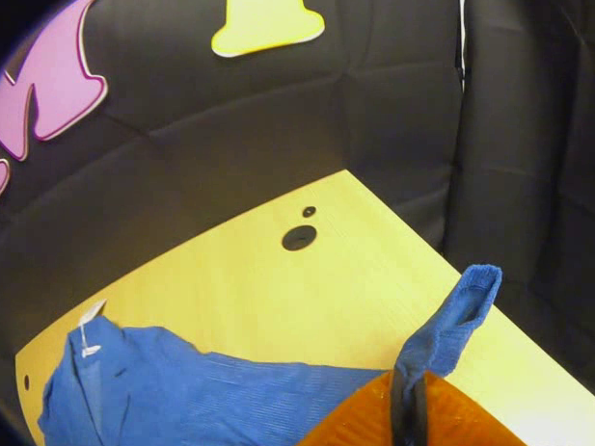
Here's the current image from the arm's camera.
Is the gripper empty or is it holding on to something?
It is holding part of the blue fabric.

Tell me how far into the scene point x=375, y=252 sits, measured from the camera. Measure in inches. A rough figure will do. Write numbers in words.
sixteen inches

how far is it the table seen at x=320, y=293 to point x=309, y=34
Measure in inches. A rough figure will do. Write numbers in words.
seventeen inches

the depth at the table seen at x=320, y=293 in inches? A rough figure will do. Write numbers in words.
fifteen inches

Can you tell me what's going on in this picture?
An orange gripper is holding up part of a blue piece of fabric on a light wooden table, with a dark curtain-like backdrop and colorful shapes behind it.

